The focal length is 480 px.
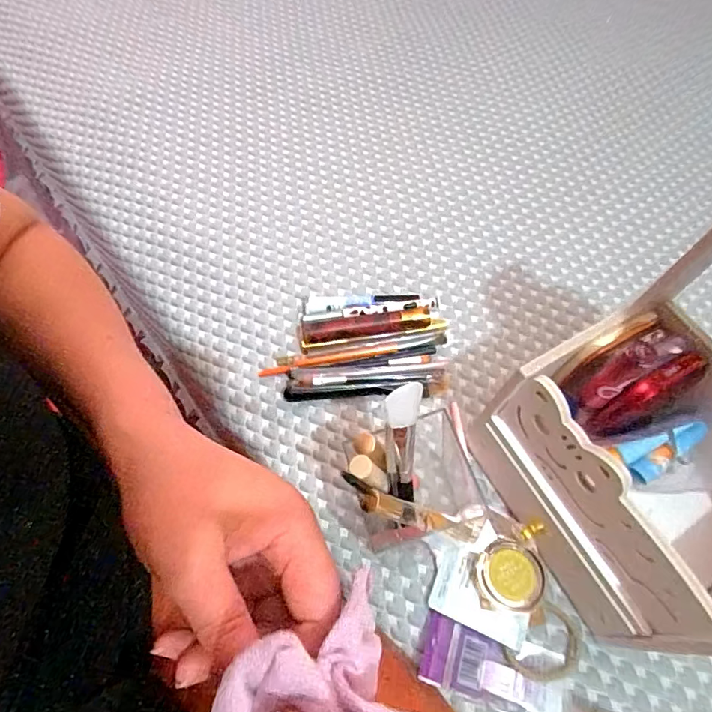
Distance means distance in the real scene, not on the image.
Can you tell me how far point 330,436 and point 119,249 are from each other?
32.1cm

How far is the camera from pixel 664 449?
1.078 feet

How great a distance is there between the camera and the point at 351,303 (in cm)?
46.2

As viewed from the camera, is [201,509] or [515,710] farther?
[515,710]

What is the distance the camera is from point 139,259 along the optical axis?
20.12 inches

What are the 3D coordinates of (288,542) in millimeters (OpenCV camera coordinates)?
(-29, 80, 204)

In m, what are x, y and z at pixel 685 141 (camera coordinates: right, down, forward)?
(0.437, -0.285, 0.632)

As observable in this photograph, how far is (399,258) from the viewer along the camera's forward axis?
504 millimetres

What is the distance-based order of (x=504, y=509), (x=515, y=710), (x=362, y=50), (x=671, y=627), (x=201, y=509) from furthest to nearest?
1. (x=362, y=50)
2. (x=504, y=509)
3. (x=515, y=710)
4. (x=671, y=627)
5. (x=201, y=509)

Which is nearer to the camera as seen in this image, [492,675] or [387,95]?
[492,675]

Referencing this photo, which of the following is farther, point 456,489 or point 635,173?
point 635,173

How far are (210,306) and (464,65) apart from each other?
55.2 centimetres

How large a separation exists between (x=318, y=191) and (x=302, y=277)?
128 millimetres

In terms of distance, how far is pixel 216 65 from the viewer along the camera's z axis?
68.5cm

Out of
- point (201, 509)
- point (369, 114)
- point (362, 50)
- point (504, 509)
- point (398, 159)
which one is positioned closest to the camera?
point (201, 509)

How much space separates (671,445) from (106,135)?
0.679m

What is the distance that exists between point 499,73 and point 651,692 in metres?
0.720

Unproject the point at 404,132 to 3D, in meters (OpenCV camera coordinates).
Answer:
(0.063, -0.292, 0.623)

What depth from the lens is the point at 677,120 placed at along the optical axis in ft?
2.165

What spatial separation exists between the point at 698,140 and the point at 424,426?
1.851ft

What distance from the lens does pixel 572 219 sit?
0.554 meters

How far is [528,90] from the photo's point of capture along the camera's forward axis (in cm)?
68.5

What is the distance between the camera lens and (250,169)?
0.567 metres
